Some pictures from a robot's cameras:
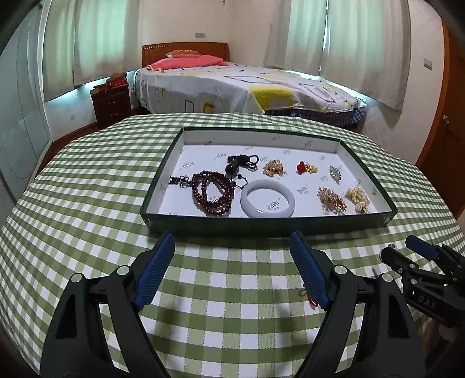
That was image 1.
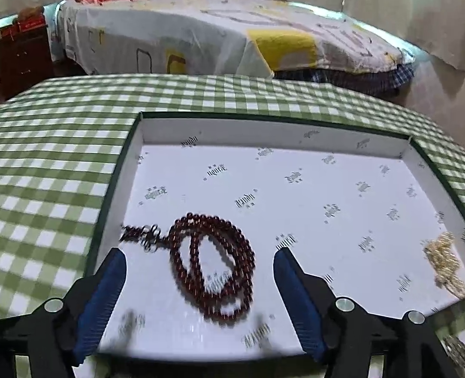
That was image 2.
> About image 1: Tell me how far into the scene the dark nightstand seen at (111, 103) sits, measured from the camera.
1511 mm
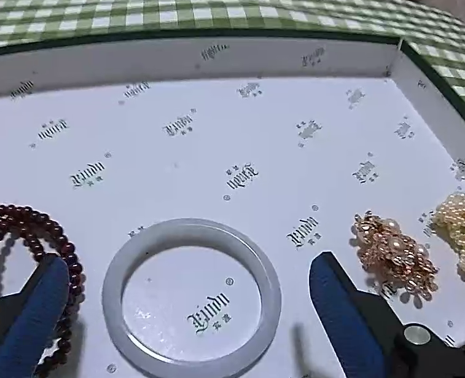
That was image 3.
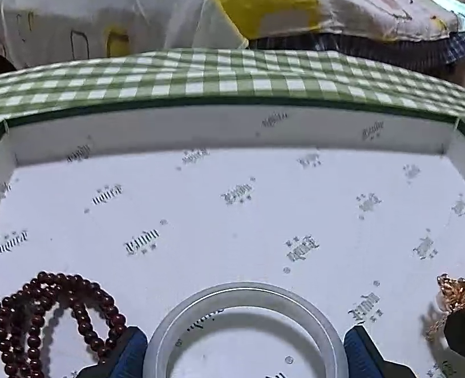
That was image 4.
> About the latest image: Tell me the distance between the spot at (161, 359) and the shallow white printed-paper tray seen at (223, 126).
150 mm
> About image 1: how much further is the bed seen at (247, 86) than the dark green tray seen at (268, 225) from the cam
363 mm
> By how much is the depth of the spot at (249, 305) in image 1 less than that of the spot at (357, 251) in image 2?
61 mm
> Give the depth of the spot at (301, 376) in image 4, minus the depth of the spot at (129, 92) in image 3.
-106 mm
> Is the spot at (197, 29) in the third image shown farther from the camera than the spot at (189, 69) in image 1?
Nope
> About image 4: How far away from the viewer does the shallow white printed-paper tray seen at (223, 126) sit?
222 mm
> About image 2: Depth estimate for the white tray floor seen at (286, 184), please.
238 mm
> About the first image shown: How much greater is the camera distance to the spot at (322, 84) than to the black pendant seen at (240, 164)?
949 mm
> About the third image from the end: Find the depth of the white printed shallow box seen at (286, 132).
269 mm
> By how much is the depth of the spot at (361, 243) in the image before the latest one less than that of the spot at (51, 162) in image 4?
39 mm
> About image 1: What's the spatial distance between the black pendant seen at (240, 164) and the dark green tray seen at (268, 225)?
140 mm
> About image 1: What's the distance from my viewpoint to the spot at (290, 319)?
120 mm
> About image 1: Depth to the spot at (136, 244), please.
170 mm
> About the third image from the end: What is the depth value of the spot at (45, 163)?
220 mm
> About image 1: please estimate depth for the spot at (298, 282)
149 mm
